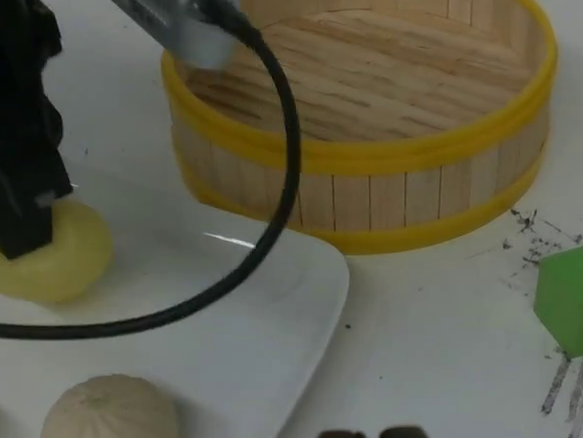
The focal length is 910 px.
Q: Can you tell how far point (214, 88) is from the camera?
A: 55.1 centimetres
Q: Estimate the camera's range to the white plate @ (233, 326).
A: 43.6 centimetres
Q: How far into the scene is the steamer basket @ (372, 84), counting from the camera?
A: 55.3 centimetres
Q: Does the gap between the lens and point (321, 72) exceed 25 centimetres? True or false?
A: true
